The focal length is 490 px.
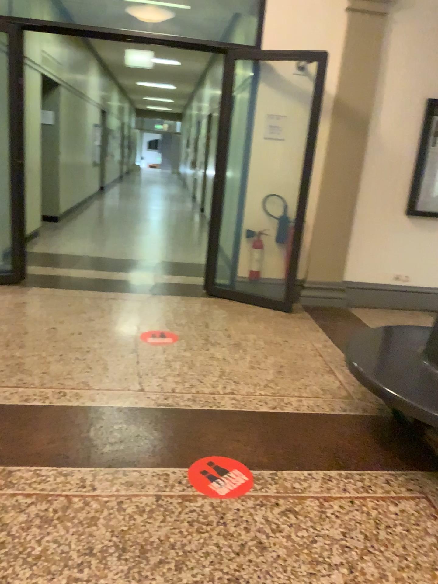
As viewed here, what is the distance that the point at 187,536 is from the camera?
1831 mm

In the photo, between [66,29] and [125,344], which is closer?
[125,344]

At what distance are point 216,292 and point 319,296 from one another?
3.41 feet

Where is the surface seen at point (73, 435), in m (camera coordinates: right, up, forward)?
(-0.71, -0.73, 2.38)

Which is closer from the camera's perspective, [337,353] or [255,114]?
[337,353]

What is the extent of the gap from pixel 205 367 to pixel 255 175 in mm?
2254

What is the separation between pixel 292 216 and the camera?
16.0ft

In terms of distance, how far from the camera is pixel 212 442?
245 cm

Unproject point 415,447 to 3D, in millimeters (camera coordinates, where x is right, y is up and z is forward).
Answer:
(1042, -854, 2576)

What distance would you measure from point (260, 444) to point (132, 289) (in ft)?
8.65

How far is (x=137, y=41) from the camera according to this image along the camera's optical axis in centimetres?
443

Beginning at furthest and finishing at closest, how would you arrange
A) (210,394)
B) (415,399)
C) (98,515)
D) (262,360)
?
(262,360) > (210,394) > (415,399) > (98,515)

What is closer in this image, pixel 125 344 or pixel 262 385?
pixel 262 385

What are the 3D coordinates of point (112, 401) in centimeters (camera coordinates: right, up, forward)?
(-60, -65, 274)

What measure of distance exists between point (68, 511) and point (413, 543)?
4.46ft

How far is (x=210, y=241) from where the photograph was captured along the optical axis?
16.1ft

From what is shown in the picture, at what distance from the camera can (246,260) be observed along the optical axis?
4969 mm

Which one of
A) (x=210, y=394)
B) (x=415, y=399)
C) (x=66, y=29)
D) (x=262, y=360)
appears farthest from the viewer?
(x=66, y=29)

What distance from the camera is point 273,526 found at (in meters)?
1.93

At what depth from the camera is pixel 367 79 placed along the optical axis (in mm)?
4586

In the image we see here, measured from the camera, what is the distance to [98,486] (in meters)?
2.05

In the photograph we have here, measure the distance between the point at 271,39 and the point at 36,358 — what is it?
346 centimetres

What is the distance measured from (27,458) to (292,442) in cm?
128
